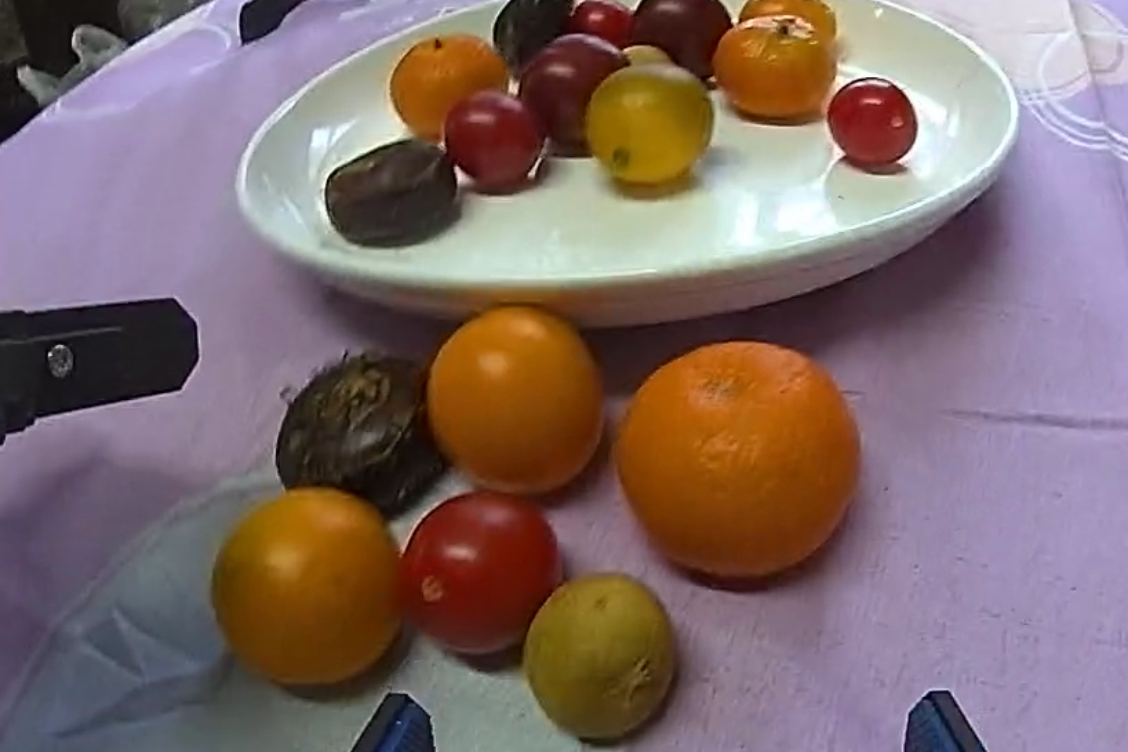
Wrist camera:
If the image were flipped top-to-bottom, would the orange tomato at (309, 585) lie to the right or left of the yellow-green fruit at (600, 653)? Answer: Left
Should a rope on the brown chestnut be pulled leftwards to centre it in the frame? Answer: No
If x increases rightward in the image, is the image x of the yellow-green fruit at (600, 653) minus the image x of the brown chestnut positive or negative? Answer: Positive
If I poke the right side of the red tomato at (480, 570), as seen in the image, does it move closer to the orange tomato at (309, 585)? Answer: Yes
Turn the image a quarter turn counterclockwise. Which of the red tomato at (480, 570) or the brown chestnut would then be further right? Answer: The red tomato
